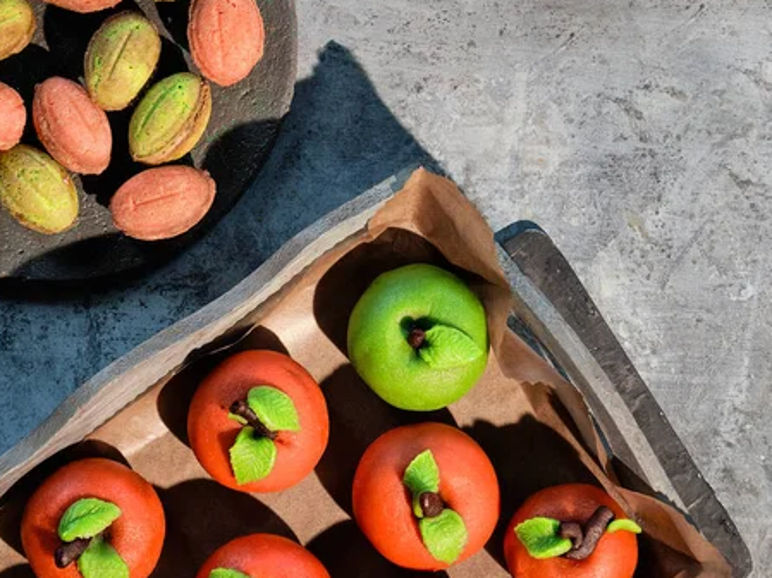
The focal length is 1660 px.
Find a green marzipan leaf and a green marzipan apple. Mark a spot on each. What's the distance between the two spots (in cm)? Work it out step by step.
Green marzipan leaf: pixel (86, 518), depth ≈ 58.5 cm
Green marzipan apple: pixel (418, 338), depth ≈ 60.8 cm
Offset in the image plane ≈ 13.5 cm
Depth offset = 60.8 − 58.5 = 2.3 cm
Straight-line distance = √(offset in the image plane² + depth offset²) = √(13.5² + 2.3²) = 13.7 cm
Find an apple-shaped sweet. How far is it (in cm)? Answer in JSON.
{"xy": [93, 530], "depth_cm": 58.4}
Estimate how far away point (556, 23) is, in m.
0.770
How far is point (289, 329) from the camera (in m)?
0.655
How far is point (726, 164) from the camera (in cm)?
77.0
